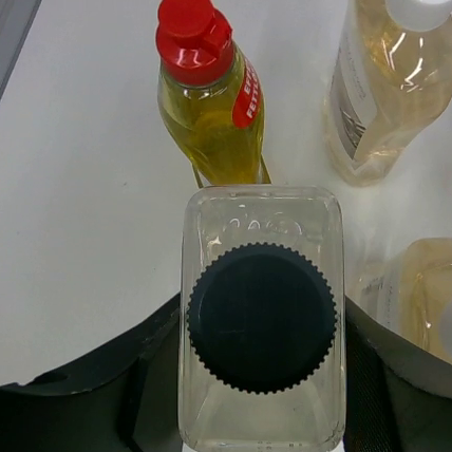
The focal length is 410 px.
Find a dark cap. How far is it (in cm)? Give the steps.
Pixel: (261, 332)
Edge pixels: (214, 375), (309, 260)
Apparent size = sqrt((309 - 214)^2 + (375 - 260)^2) = 149 px
Actual size: about 3.6 cm
Distance = focal length * actual size / apparent size = 410 * 3.6 / 149 = 9.9 cm
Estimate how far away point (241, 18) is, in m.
0.373
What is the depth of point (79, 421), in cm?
6.0
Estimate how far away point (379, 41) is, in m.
0.199
